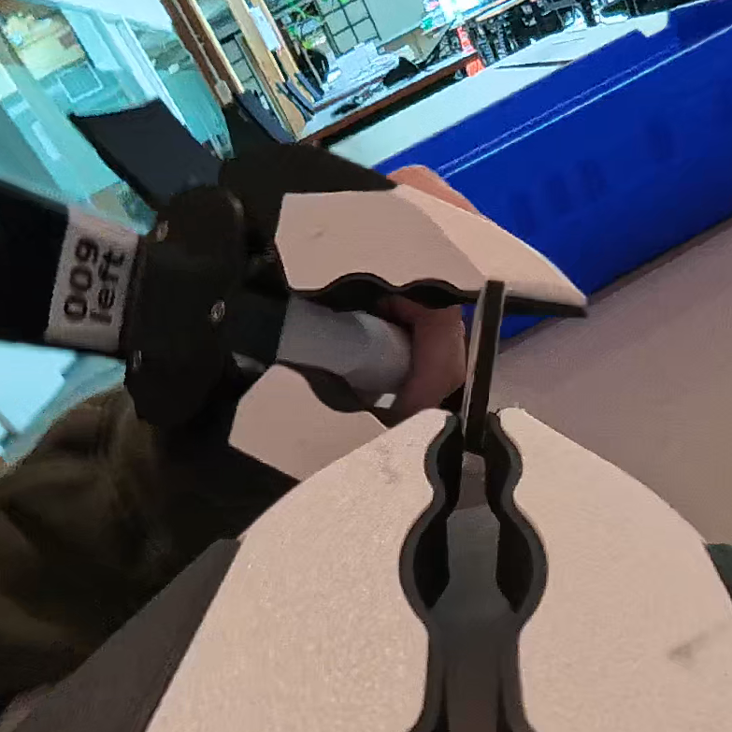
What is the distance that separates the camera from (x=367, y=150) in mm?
1409

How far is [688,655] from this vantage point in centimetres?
7.2

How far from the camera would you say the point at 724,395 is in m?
0.295

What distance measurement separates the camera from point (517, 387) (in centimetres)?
39.8

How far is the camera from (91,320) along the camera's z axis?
24.4cm

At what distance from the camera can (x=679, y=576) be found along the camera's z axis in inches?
3.26

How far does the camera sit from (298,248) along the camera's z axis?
0.209 metres
